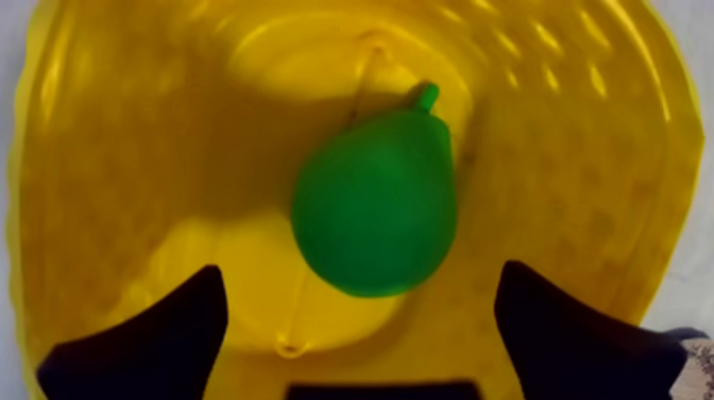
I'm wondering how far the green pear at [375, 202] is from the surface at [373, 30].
about 8.3 centimeters
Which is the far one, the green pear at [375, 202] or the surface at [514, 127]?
the surface at [514, 127]
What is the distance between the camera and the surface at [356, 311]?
about 22.5 centimeters
